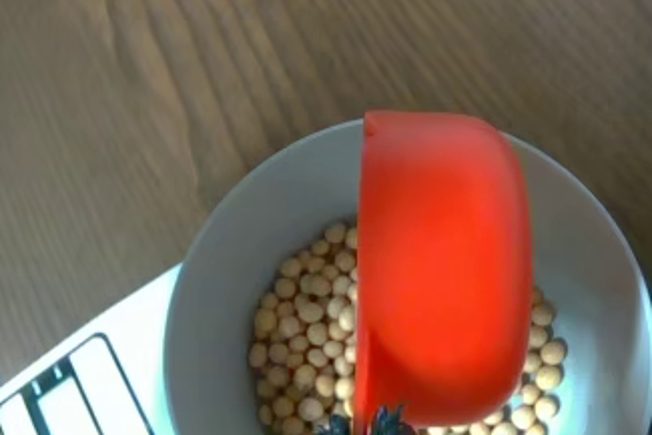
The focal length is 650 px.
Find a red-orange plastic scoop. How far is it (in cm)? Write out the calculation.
Location: (442, 331)
Edge pixels: (359, 277), (529, 279)
Size in pixels = sqrt((529 - 359)**2 + (279 - 277)**2) = 170 px
Real size ~ 2.9 cm
Distance from the camera = focal length * real size / size in pixels = 650 * 2.9 / 170 = 11.1 cm
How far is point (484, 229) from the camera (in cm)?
11.0
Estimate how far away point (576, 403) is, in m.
0.180
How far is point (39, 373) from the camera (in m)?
0.242
